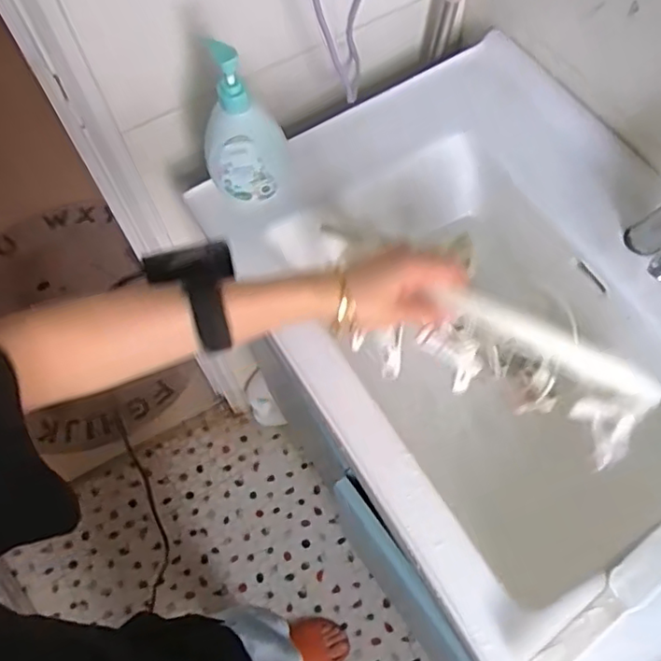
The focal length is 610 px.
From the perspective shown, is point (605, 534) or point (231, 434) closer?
point (605, 534)

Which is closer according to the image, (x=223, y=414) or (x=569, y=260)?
(x=569, y=260)

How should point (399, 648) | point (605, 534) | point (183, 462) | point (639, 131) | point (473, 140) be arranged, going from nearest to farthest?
point (605, 534) < point (639, 131) < point (473, 140) < point (399, 648) < point (183, 462)

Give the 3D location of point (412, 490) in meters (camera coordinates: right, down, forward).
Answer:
(0.080, 0.159, 0.581)

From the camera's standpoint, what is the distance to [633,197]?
0.725 m

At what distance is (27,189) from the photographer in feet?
6.926

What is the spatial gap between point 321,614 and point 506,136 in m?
0.996

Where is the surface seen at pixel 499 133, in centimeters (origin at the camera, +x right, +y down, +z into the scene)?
(21.8, -24.6, 80.5)

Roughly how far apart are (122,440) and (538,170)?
1108 millimetres

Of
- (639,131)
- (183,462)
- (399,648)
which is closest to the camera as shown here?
(639,131)

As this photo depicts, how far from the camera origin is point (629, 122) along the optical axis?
732 mm

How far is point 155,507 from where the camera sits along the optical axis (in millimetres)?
1381

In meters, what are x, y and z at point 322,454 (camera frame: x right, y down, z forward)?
(-0.019, 0.299, 1.418)

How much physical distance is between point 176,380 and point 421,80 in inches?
36.74

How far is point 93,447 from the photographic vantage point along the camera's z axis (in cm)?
144.3

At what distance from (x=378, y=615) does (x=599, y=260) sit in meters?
0.893

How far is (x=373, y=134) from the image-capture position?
81.6 cm

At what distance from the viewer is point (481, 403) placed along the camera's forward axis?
72.0 cm

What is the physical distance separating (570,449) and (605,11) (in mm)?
481

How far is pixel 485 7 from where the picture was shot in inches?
32.43

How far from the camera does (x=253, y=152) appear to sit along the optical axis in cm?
68.2

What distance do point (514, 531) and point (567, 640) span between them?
193 mm
